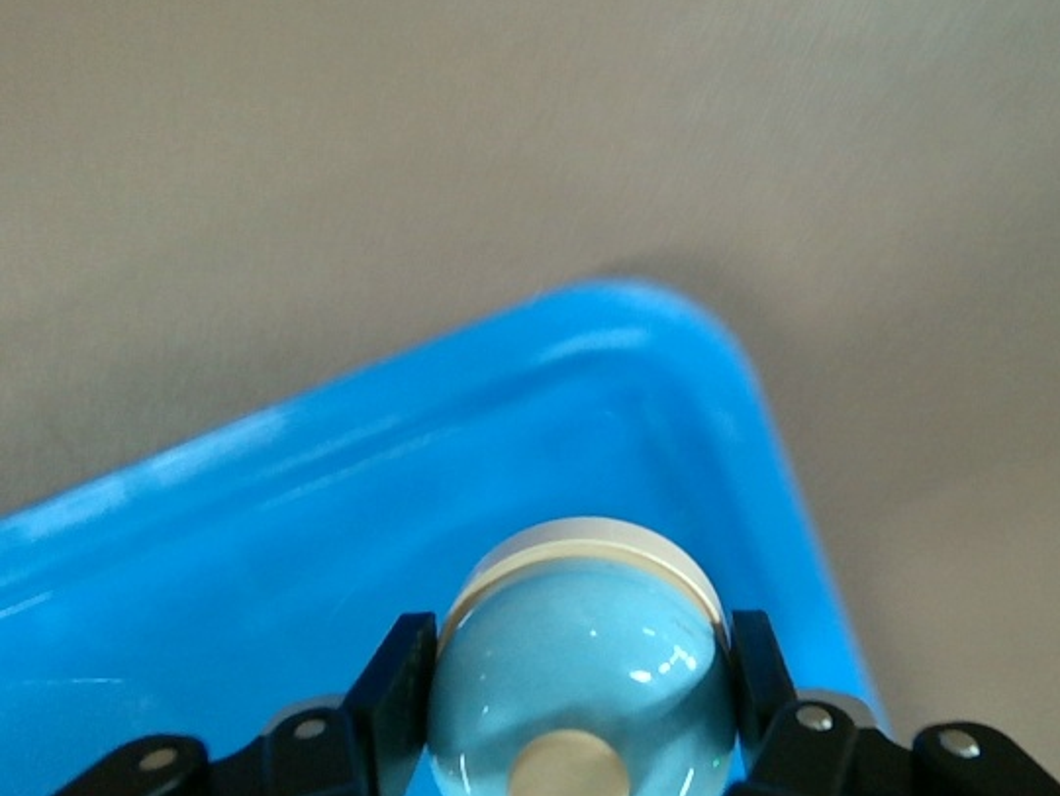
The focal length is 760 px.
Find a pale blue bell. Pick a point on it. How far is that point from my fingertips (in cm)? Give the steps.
Where the fingertips would meet: at (581, 644), depth: about 16.4 cm
Pale blue bell: at (582, 677), depth: about 12.7 cm
Forward = object depth - fingertip depth = 12.7 - 16.4 = -3.7 cm
Right of the fingertips: about 0.3 cm
Down from the fingertips: about -0.8 cm
Straight-line distance = sqrt(forward^2 + right^2 + down^2) = sqrt((-3.7)^2 + 0.3^2 + (-0.8)^2) = 3.8 cm
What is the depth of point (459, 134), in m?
0.190
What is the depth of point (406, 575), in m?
0.202
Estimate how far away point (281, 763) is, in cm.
10.4
